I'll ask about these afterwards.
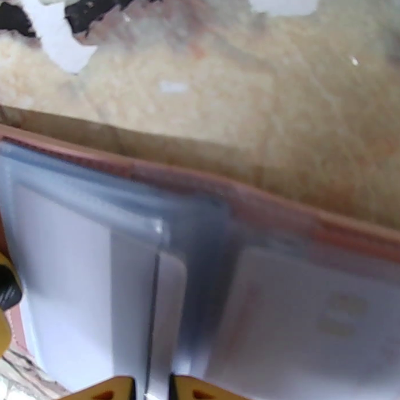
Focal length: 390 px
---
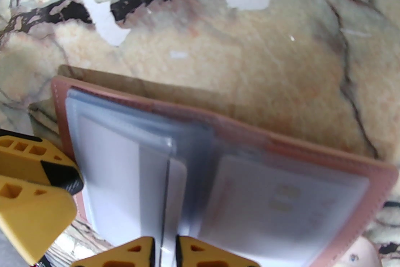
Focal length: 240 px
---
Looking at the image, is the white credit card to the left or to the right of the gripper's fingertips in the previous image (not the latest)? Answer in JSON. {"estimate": "right"}
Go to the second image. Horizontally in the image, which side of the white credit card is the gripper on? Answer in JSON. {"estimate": "left"}
